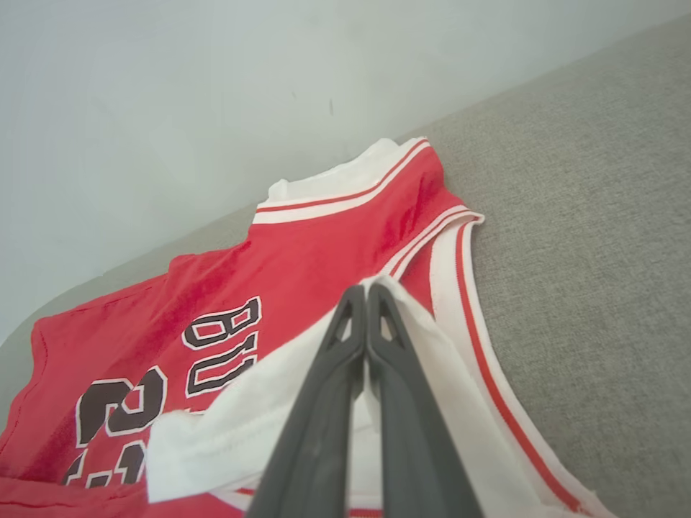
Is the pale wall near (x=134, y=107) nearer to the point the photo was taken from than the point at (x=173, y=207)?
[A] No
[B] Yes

[B] Yes

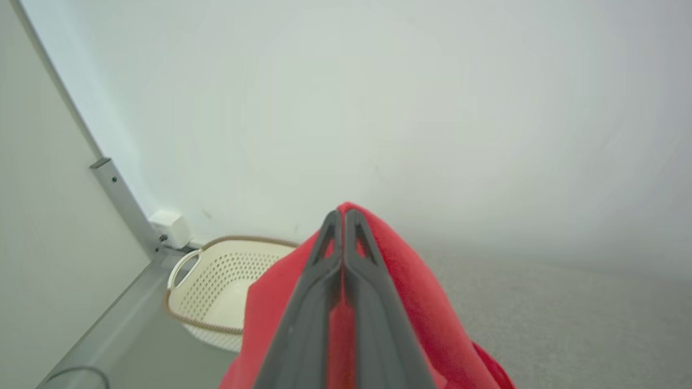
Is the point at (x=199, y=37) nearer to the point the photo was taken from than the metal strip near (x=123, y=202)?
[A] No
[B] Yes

[B] Yes

